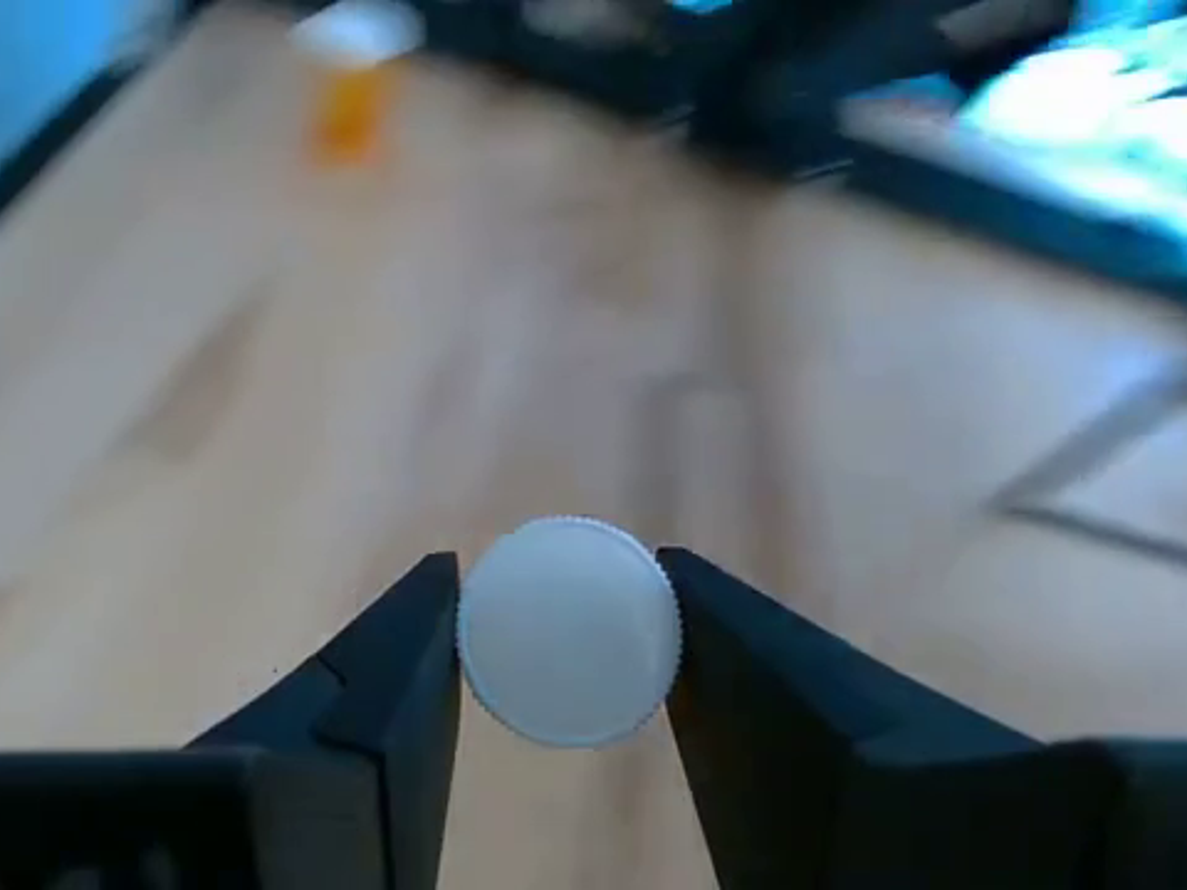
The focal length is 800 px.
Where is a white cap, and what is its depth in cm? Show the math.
Pixel: (570, 634)
Edge pixels: (568, 517), (568, 745)
Apparent size = 745 - 517 = 228 px
Real size ≈ 2.5 cm
Depth = focal length * real size / apparent size = 800 * 2.5 / 228 = 8.8 cm
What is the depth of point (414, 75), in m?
0.500
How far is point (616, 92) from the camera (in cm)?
52.2
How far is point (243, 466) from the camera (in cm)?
31.5
